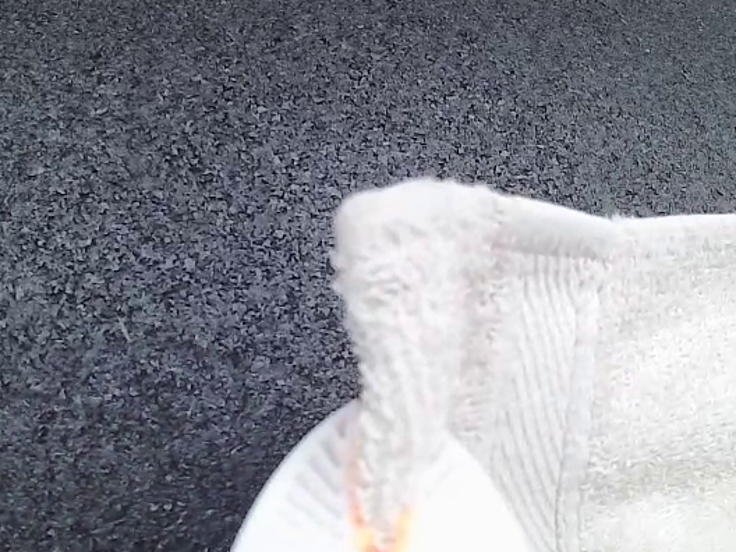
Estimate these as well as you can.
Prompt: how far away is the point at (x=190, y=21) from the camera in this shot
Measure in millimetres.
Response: 210 millimetres

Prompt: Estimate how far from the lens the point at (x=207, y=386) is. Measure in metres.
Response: 0.175 metres

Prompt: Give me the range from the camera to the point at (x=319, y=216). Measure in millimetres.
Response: 200 millimetres

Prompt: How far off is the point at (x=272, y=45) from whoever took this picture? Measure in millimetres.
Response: 215 millimetres

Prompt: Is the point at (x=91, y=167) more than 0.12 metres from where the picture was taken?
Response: Yes

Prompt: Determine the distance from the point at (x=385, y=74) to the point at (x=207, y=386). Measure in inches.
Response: 4.2 inches

